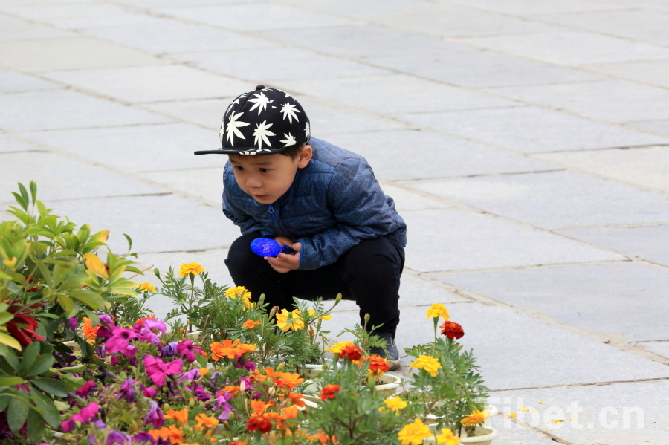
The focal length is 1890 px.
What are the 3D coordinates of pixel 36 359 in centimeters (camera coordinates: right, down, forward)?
(-67, 31, 426)

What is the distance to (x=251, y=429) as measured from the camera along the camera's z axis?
4.01 meters

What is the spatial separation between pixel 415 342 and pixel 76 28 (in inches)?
580

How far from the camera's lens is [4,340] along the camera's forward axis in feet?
12.9

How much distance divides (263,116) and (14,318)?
1.79 metres

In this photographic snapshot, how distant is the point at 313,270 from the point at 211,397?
1.70 meters

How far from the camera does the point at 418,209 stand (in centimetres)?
1009

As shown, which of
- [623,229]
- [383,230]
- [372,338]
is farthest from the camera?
[623,229]

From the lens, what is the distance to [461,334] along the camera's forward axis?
4.85m

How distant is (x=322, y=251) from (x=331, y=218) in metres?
0.18

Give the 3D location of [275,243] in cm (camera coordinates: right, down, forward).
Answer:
(-20, 7, 640)

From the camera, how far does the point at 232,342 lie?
5.50m

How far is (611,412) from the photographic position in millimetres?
5633

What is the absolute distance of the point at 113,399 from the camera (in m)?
4.48

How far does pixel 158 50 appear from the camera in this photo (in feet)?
60.9

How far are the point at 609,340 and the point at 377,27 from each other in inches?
559

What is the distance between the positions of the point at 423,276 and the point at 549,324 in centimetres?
122

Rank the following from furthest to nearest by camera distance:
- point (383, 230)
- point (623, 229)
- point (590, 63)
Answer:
point (590, 63), point (623, 229), point (383, 230)

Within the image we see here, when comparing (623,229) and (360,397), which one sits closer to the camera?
(360,397)

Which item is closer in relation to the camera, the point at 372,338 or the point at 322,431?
the point at 322,431

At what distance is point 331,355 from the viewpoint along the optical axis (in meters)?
6.36

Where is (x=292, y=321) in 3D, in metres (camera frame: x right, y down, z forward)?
(-0.12, 0.29, 5.60)
